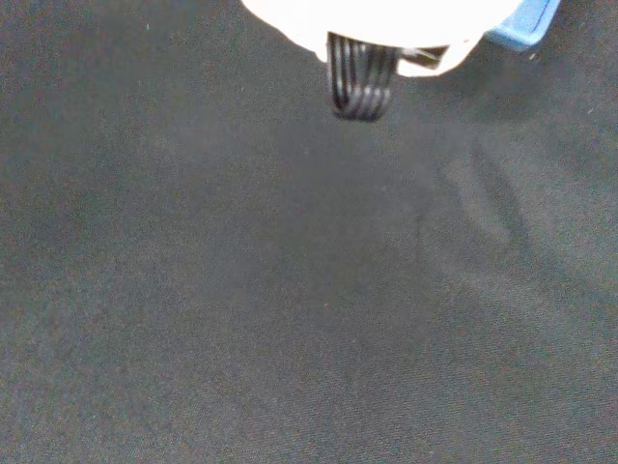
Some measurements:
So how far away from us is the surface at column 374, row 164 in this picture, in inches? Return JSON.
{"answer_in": 9.1}
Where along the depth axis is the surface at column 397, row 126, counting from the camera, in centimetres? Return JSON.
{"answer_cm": 23.4}
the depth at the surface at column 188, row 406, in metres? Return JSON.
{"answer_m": 0.211}
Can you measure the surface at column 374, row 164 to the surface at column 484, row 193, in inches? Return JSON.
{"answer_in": 1.8}
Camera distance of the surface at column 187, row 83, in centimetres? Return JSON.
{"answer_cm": 23.0}
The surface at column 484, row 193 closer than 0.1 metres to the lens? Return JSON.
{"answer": false}
